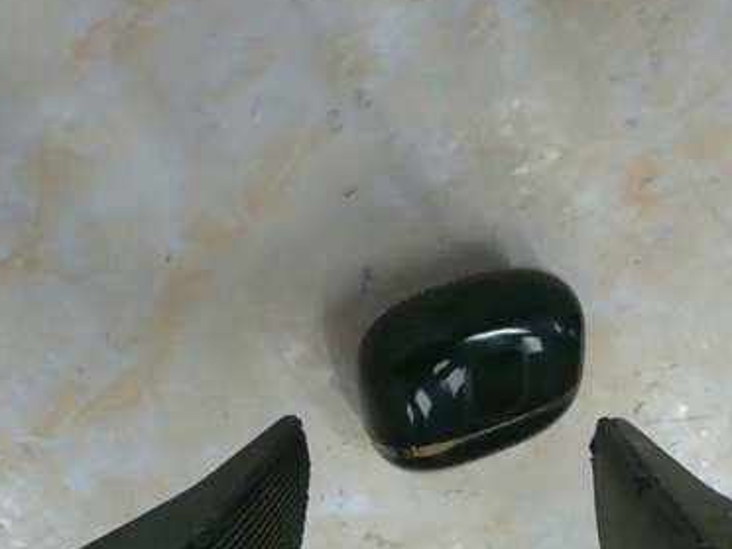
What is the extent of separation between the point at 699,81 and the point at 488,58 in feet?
0.185

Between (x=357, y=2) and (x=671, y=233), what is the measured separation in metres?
0.099

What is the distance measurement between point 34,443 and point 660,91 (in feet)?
0.530

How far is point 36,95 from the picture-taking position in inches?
6.48

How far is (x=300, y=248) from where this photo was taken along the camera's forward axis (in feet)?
0.614

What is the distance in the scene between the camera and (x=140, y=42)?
0.167 metres

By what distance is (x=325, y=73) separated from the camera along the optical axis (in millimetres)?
178

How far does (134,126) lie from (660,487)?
11.8 centimetres

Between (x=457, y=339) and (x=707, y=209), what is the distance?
0.085m

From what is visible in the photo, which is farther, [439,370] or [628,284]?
[628,284]

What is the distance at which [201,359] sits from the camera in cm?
18.8

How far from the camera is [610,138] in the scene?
0.657ft

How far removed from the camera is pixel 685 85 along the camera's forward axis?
0.202 m

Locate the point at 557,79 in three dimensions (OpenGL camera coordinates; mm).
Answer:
(44, 44, -192)

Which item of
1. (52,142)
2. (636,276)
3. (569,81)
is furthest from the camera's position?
(636,276)

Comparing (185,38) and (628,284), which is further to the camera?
(628,284)

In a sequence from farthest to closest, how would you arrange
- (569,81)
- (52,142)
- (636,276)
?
(636,276) > (569,81) > (52,142)

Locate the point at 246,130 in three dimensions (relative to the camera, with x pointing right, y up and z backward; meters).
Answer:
(-0.023, 0.029, -0.177)

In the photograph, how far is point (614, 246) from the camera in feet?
0.688

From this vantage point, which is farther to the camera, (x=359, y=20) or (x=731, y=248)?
(x=731, y=248)

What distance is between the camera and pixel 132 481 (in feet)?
0.630

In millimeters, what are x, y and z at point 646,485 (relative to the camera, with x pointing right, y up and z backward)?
(38, -29, -111)

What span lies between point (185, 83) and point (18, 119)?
3.1 centimetres
